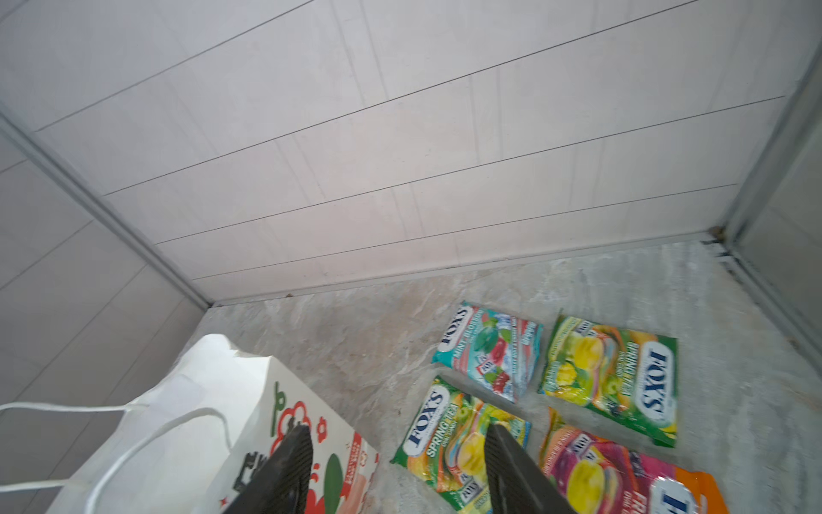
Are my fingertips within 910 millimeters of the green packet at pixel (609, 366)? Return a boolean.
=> True
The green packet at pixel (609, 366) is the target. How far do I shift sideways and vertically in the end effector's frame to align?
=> Right by 286 millimeters; down by 184 millimeters
